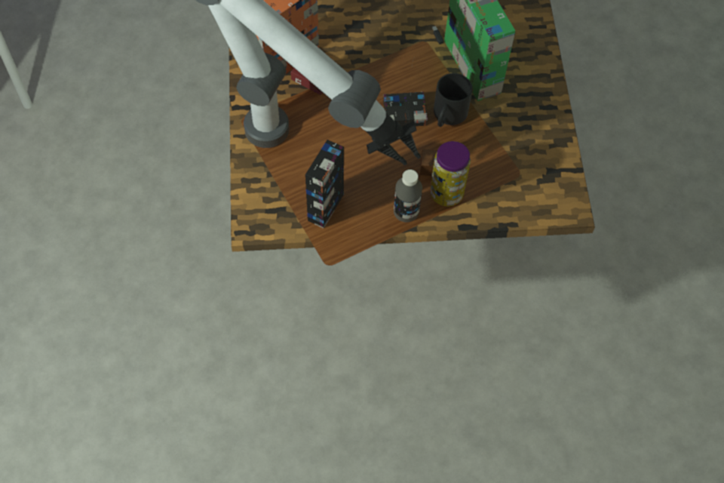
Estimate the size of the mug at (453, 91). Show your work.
Real size ≈ 11.1 cm
Edges: (449, 124), (456, 73)
Size in pixels = sqrt((456 - 449)^2 + (124 - 73)^2) = 51 px
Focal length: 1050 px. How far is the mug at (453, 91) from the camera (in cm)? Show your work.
Depth = focal length * real size / size in pixels = 1050 * 11.1 / 51 = 228.5 cm
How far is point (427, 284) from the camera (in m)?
3.067
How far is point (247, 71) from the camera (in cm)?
208.9
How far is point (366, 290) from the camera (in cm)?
305.4
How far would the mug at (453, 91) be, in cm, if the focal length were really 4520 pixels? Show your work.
Depth = focal length * real size / size in pixels = 4520 * 11.1 / 51 = 983.8 cm
